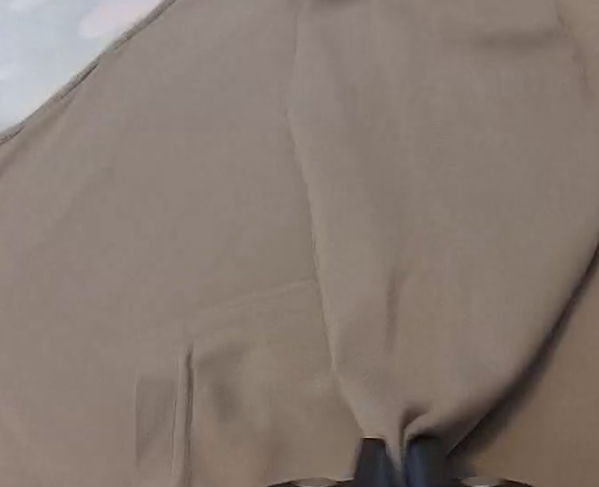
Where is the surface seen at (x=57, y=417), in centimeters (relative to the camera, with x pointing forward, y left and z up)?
(22.0, 8.7, -5.9)

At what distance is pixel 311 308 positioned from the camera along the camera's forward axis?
0.211 meters

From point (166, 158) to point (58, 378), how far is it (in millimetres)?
105

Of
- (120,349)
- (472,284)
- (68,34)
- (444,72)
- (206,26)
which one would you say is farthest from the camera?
(68,34)

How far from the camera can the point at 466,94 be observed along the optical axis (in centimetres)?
24.5

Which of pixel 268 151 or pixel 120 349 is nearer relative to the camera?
pixel 120 349

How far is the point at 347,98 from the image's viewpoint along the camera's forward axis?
268 millimetres

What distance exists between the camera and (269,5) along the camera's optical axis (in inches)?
13.24

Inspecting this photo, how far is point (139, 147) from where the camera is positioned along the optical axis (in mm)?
297

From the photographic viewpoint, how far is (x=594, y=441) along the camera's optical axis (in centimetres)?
15.3

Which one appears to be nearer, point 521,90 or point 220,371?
point 220,371

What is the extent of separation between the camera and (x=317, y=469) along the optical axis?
0.176m

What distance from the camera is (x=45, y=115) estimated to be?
0.349m

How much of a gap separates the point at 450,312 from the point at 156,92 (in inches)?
7.89

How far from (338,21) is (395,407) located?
20.2 cm

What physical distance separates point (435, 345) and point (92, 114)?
0.752ft

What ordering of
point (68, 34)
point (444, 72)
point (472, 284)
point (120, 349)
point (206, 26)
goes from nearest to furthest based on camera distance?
1. point (472, 284)
2. point (120, 349)
3. point (444, 72)
4. point (206, 26)
5. point (68, 34)

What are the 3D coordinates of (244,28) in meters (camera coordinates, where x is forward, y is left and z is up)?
(0.330, 0.030, 0.110)

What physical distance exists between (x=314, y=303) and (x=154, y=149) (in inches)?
4.84

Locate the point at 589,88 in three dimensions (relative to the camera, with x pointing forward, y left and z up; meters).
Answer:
(0.229, -0.107, 0.060)

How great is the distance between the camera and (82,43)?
39.6 centimetres

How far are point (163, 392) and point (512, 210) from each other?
0.417ft

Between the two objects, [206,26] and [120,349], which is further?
[206,26]
